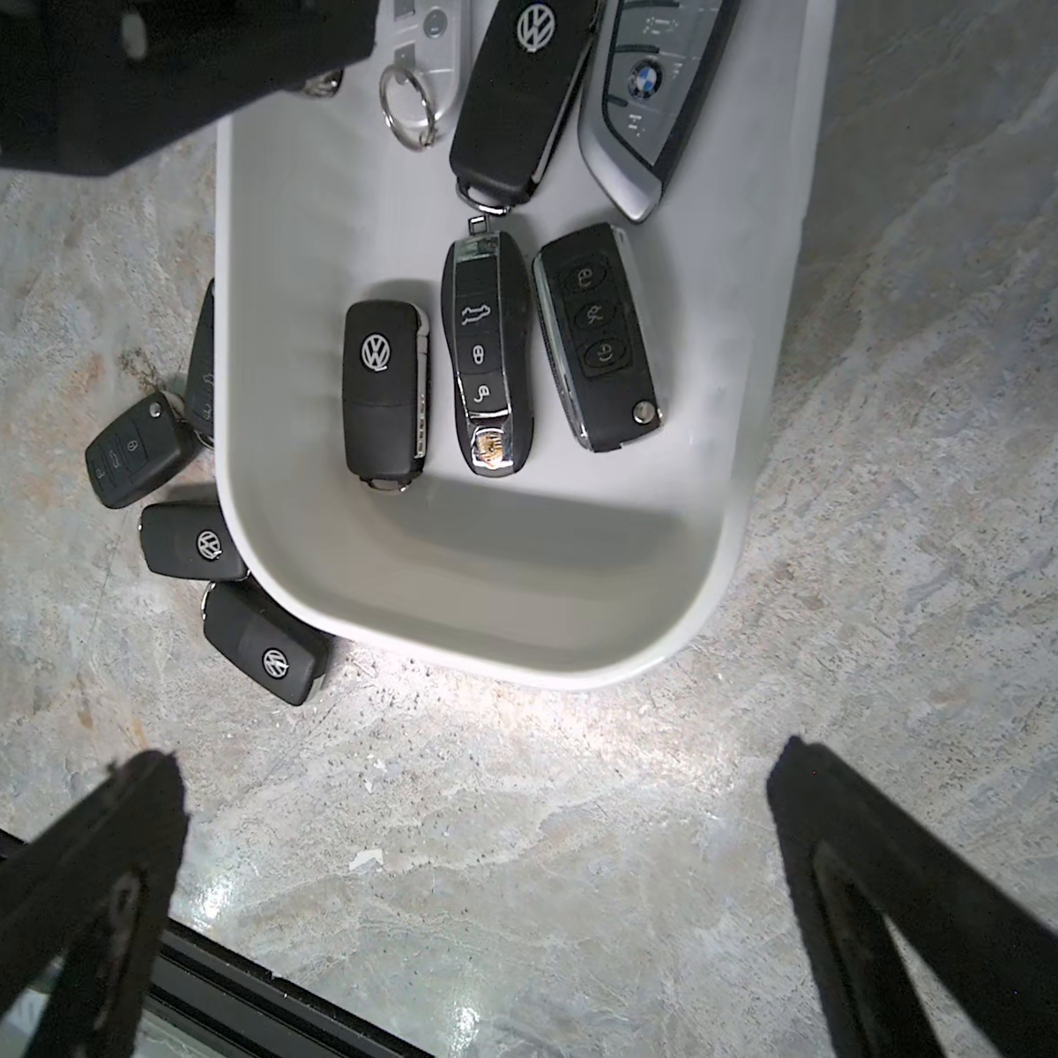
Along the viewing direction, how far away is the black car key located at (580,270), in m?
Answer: 0.197m
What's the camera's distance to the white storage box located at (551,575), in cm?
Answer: 23.0cm
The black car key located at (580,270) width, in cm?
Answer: 3.1cm
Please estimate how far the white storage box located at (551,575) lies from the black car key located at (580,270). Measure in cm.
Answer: 10.2cm
